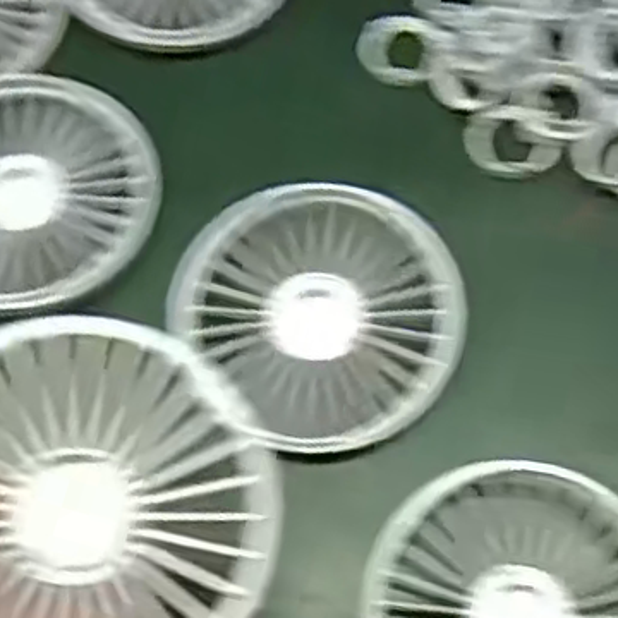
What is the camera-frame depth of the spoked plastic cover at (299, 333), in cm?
33.5
